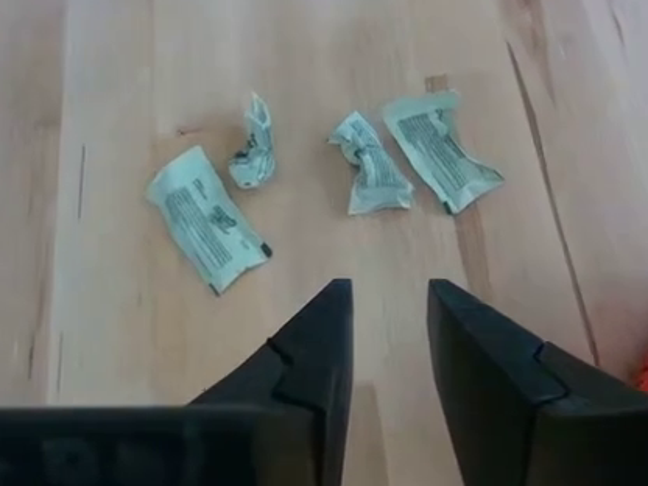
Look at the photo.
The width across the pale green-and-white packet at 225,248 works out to 29 millimeters.
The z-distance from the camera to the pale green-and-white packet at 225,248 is 215 millimeters.
